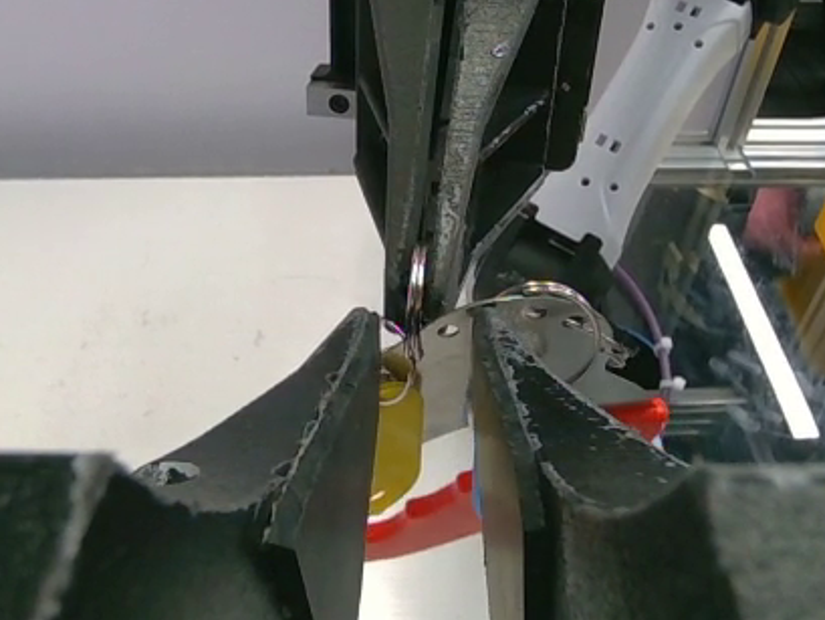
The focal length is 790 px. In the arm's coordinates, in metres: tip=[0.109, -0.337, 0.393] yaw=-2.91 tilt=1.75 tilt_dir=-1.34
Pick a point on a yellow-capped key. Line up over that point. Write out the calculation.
Yellow-capped key: at (402, 441)
Going straight down, the gripper lands at: (428, 335)
Gap right in the image: about -0.005 m
Gap up in the image: about -0.011 m
Image right, in the arm's axes = (cos(yaw), sin(yaw)) = (cos(-2.91), sin(-2.91)) = (-0.973, -0.230)
Image up, in the arm's axes = (-sin(yaw), cos(yaw)) = (0.230, -0.973)
Move = gap right * image right + gap up * image up = -0.005 * (-0.973, -0.230) + (-0.011) * (0.230, -0.973) = (0.002, 0.012) m
Goal = tip + move = (0.109, -0.337) + (0.002, 0.012) = (0.111, -0.325) m
Length of the move = sqrt(0.002^2 + 0.012^2) = 0.012 m
Lined up already (within 0.02 m)? 0.012 < 0.02, so yes
